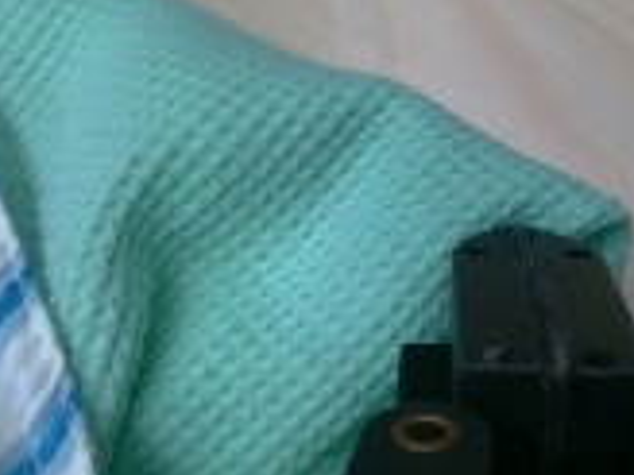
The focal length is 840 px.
Operator: I'd like to know how much farther the spot at pixel x=1, y=83 is than the spot at pixel x=519, y=314 from where the camera is. Measure in millimeters.
Robot: approximately 31 mm
Operator: What's the depth to the spot at pixel x=423, y=187? Measure in millimeters.
Robot: approximately 96 mm
Operator: distance from the cloth near x=257, y=252 to the spot at pixel x=485, y=268? Measure in millimeters.
Robot: approximately 26 mm
Operator: The cloth near x=257, y=252 further away than the spot at pixel x=465, y=17? Answer yes or no.
Robot: no
Operator: What's the range from the camera to the spot at pixel x=121, y=183? Measure in millimeters.
Robot: approximately 96 mm
Operator: i need the depth for the spot at pixel x=272, y=461
Measure in millimeters.
Robot: approximately 90 mm
